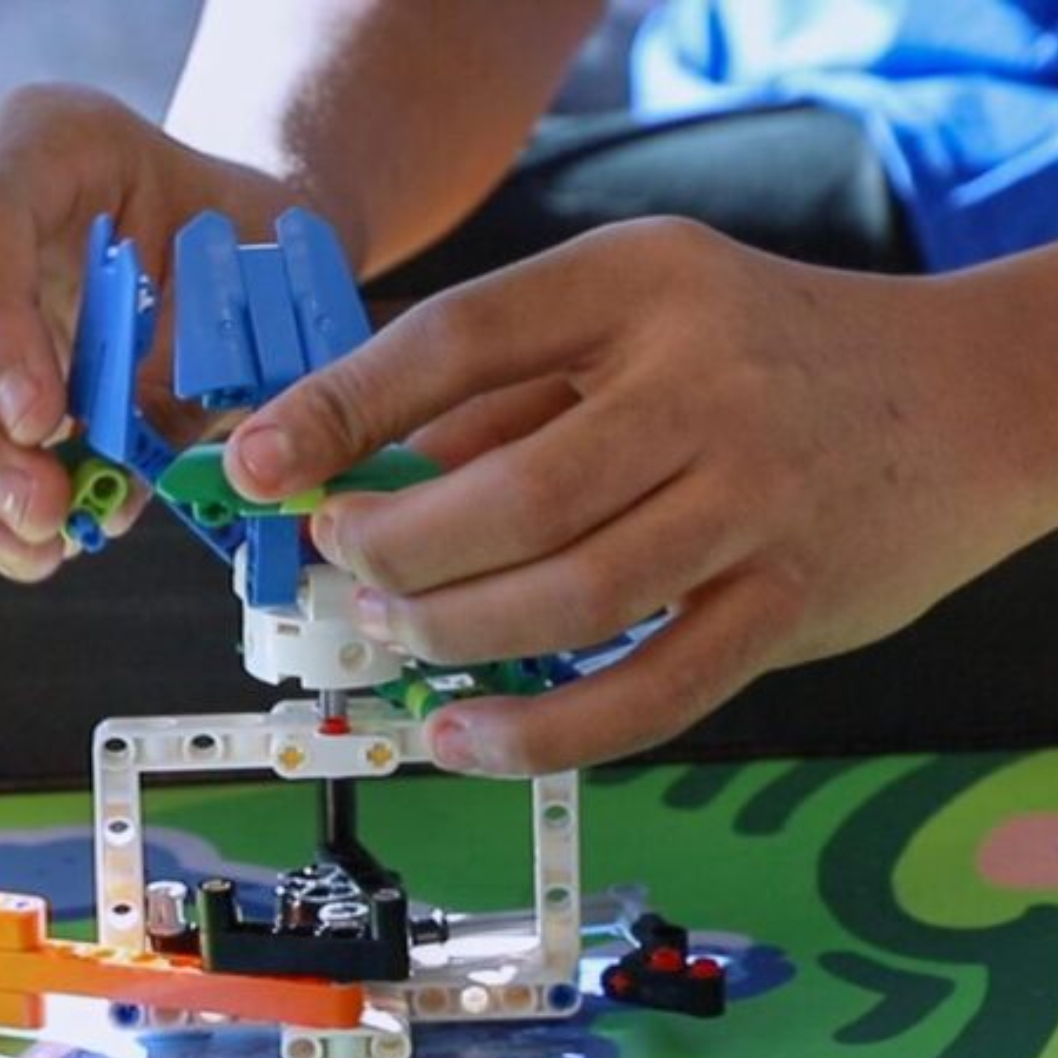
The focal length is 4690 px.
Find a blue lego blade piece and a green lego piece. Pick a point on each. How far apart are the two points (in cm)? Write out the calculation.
Blue lego blade piece: at (111, 346), depth ≈ 80.1 cm
Green lego piece: at (229, 504), depth ≈ 80.1 cm
Offset in the image plane ≈ 3.4 cm
Depth offset = 80.1 − 80.1 = 0.0 cm
Straight-line distance = √(offset in the image plane² + depth offset²) = √(3.4² + 0.0²) = 3.4 cm
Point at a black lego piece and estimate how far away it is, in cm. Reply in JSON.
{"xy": [309, 939], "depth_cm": 85.4}
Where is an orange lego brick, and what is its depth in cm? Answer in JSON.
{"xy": [144, 983], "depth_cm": 86.0}
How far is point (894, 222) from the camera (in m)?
1.044
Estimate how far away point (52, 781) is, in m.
0.995
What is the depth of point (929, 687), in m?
0.997
